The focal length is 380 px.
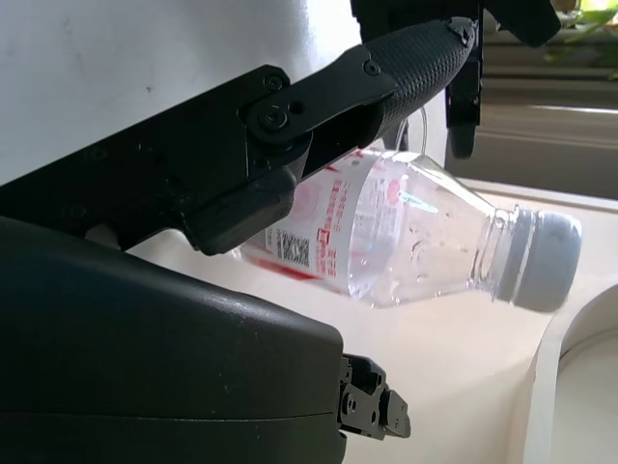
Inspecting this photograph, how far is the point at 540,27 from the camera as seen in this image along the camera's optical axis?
0.193 meters

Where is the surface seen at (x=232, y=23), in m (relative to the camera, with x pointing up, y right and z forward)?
(0.110, -0.045, 0.199)

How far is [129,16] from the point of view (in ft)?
0.502

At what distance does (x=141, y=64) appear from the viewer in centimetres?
16.1

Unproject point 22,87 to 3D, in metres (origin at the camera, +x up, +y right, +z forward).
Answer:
(0.050, -0.100, 0.128)

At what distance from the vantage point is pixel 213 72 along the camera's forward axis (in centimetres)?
19.5

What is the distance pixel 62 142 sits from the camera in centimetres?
14.2

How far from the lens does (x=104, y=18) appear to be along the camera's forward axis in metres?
0.145

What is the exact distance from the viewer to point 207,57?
190 mm

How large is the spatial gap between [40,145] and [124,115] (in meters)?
0.035

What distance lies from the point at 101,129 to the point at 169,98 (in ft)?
0.119

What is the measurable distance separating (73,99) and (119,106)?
0.018m

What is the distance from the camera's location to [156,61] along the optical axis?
0.167m

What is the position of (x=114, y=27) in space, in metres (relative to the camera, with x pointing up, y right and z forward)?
(0.081, -0.080, 0.149)

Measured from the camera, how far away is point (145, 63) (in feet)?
0.535

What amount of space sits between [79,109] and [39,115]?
1.4 cm

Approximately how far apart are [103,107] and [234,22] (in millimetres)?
88
